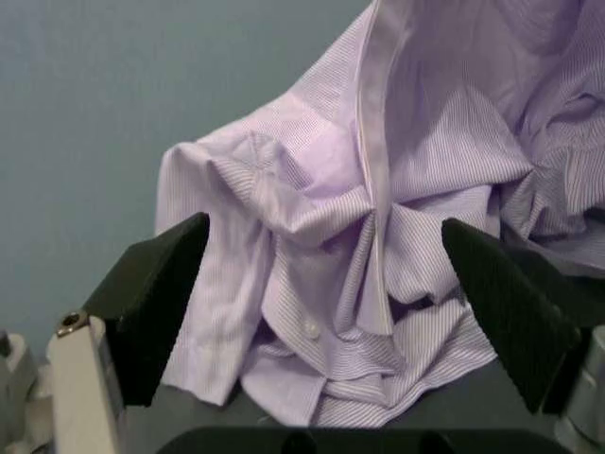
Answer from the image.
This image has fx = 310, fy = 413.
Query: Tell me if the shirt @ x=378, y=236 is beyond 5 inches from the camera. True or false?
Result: true
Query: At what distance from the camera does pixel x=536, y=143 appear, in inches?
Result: 10.2 inches
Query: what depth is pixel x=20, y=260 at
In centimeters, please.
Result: 39.1 centimeters
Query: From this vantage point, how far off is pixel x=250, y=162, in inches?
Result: 9.3 inches
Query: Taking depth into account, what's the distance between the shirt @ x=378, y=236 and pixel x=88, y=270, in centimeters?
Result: 41.3 centimeters
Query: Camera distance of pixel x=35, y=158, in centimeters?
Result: 37.7 centimeters
